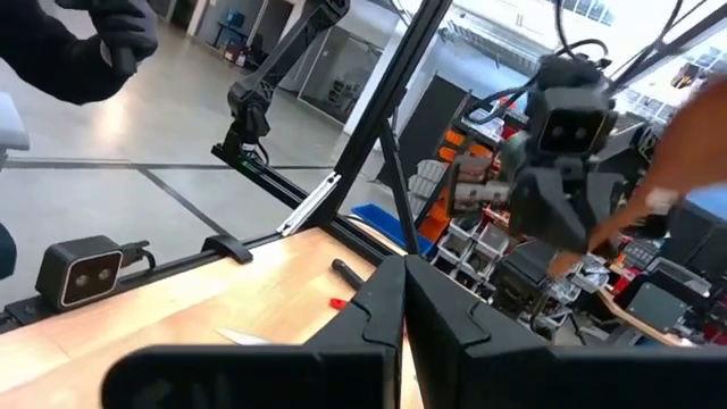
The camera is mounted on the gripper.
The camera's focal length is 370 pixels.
A string stretched from the point at (466,251) to the point at (75,140) would measure 8.7 ft.
The vector from the point at (177,31) to the point at (544,233) has a length of 21.3 ft.
How much farther the point at (466,251) is than the point at (36,213) from the camera: 2.3 ft.
The camera is separated from the point at (628,297) by 6.5 ft.
Comparing the point at (177,31) and the point at (75,140), the smaller distance from the camera belongs to the point at (75,140).
